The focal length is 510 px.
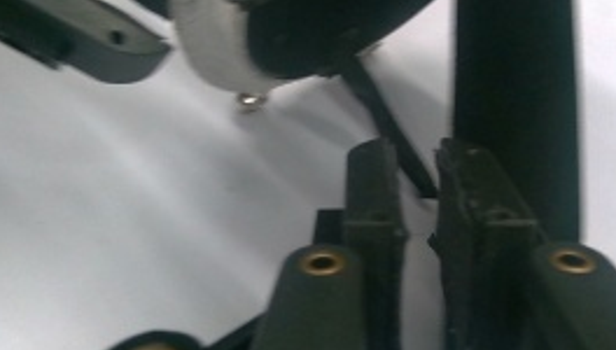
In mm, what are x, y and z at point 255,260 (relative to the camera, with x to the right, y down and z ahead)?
(-15, 26, 159)

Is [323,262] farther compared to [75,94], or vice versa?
[75,94]

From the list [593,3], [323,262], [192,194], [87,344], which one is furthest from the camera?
[593,3]

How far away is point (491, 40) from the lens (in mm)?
109

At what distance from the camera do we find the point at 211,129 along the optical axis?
0.606ft

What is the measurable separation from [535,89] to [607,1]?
0.197 m

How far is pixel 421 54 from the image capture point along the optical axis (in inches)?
8.48

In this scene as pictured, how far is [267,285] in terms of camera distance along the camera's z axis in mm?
155

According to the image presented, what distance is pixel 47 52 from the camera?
115mm

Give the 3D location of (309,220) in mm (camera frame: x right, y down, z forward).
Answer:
(1, 15, 168)

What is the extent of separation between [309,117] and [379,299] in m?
0.127

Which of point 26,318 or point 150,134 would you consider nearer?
point 26,318

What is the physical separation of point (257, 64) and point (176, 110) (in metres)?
0.065

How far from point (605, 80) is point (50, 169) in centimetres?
22.7

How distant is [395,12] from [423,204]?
6.6 cm

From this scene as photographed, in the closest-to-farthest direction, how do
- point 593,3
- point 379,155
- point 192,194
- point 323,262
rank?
point 323,262 → point 379,155 → point 192,194 → point 593,3

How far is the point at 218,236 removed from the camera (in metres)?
0.163

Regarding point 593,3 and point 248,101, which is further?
point 593,3

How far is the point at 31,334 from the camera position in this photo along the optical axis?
5.66 inches

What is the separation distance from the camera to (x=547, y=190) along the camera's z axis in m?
0.105

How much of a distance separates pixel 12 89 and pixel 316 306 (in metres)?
0.172

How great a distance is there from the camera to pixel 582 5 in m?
0.247

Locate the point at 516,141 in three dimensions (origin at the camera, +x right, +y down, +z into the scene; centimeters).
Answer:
(4.8, -0.8, 11.0)
